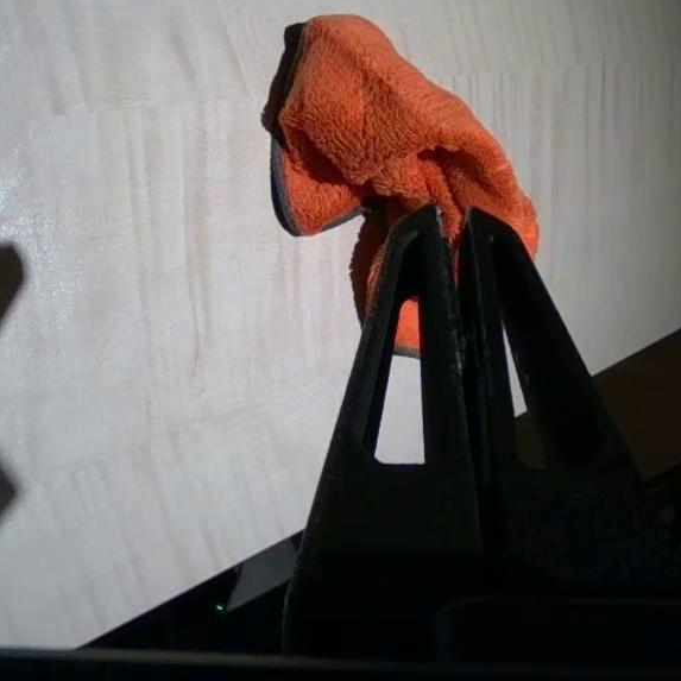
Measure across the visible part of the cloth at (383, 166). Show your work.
Real size ≈ 9.1 cm
Endpoints: (302, 236), (460, 100)
Size in the image = √((460 − 302)² + (236 − 100)²) = 208 px
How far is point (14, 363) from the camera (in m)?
0.28
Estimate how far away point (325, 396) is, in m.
0.37
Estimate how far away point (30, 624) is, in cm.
28.2
